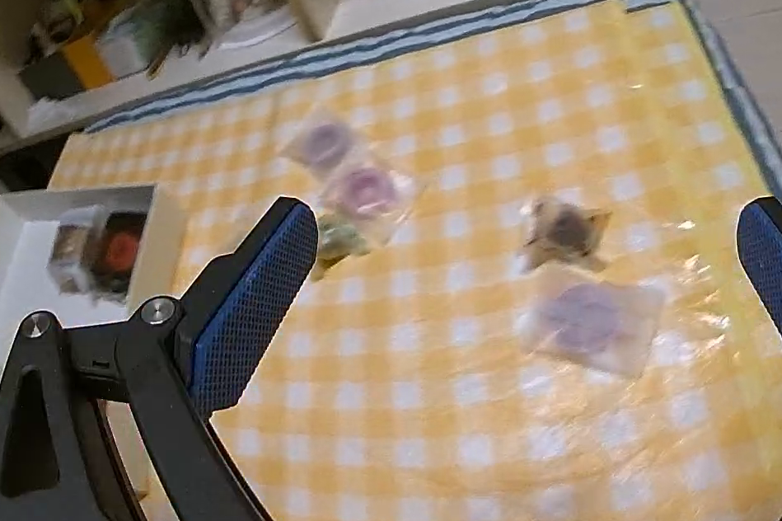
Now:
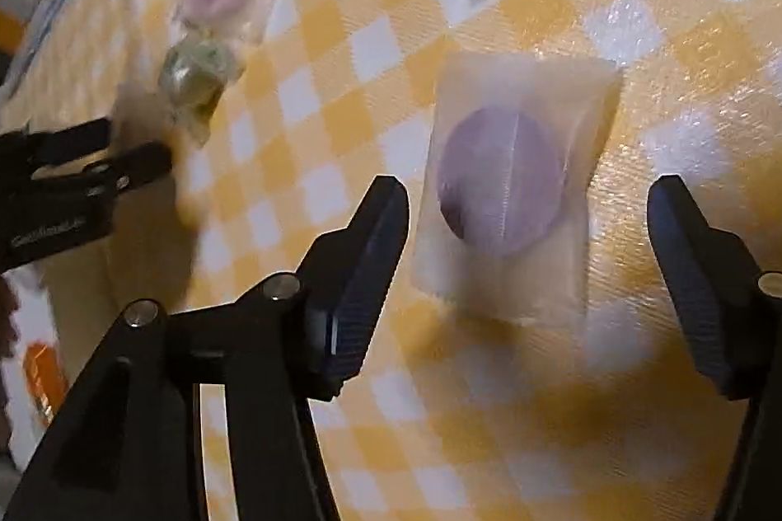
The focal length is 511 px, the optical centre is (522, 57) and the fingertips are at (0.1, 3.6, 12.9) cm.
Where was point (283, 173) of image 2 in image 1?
[380, 320]
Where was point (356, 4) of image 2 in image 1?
[455, 248]
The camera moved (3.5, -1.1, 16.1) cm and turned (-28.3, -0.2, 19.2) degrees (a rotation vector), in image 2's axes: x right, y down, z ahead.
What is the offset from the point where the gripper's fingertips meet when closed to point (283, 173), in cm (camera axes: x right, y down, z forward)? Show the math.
Same point in image 1: (380, 320)
Lens distortion: too large to triangulate
Depth ≈ 17.6 cm
Right of the camera ≈ -9.1 cm
Down from the camera ≈ 4.4 cm
From the fingertips = (right, down, depth) - fingertips = (-9.1, 4.4, 17.6) - (0.1, 3.6, 12.9) = (-9.2, 0.8, 4.7) cm
Between the fingers? no
